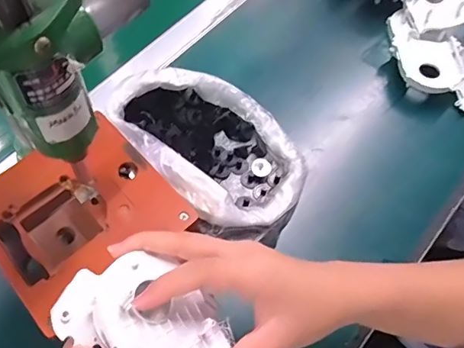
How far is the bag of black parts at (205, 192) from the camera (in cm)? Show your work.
Edges: (143, 71), (281, 217)
Physical size: about 20.9 cm
Size in the image = sqrt((281 - 143)^2 + (217 - 71)^2) = 201 px
Focal length: about 440 px
Distance = focal length * physical size / size in the image = 440 * 20.9 / 201 = 45.8 cm
